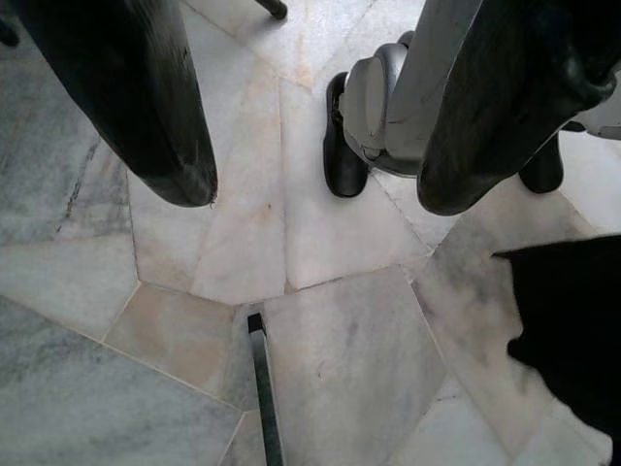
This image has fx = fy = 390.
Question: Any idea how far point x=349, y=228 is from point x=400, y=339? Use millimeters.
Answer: My estimate is 194 millimeters.

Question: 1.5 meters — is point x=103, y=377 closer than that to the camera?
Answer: Yes.

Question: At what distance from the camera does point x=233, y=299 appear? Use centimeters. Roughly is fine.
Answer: I'd say 61 centimeters.

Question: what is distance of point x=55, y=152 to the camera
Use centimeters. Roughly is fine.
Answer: It's roughly 60 centimeters from the lens.

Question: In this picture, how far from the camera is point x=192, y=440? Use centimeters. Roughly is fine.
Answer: 60 centimeters, roughly.

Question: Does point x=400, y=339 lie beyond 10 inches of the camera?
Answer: Yes.

